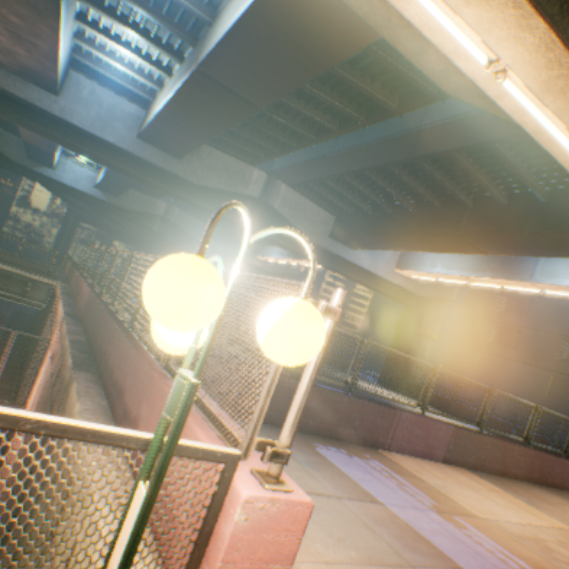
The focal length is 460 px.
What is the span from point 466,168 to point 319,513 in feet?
45.6

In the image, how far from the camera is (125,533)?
2.03m

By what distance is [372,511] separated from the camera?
18.7ft

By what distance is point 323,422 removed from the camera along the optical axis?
9.14m

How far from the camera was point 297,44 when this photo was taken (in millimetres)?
10524

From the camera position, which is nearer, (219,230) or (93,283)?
(93,283)

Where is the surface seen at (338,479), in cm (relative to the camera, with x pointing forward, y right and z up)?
(658, 81, -290)

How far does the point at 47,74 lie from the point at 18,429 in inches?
829

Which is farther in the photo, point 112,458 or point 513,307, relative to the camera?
point 513,307

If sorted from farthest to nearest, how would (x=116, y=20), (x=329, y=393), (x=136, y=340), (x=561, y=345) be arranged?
1. (x=561, y=345)
2. (x=116, y=20)
3. (x=329, y=393)
4. (x=136, y=340)

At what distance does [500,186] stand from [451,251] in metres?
5.05

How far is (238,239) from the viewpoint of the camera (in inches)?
1764

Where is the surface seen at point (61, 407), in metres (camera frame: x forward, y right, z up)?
(8.86, -3.98, -2.28)

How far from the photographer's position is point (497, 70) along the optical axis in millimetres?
6291

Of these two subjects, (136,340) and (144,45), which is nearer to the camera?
(136,340)

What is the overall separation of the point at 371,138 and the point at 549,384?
25.9 m

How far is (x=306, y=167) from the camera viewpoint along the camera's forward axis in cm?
2532

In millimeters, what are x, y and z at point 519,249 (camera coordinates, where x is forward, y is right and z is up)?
(17035, 9107, 1321)

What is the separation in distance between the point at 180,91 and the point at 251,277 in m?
13.8

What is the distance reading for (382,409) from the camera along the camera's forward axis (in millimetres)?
9745

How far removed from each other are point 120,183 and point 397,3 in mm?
35758

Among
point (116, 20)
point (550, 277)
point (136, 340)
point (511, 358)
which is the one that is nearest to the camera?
point (136, 340)

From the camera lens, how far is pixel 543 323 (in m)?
35.8
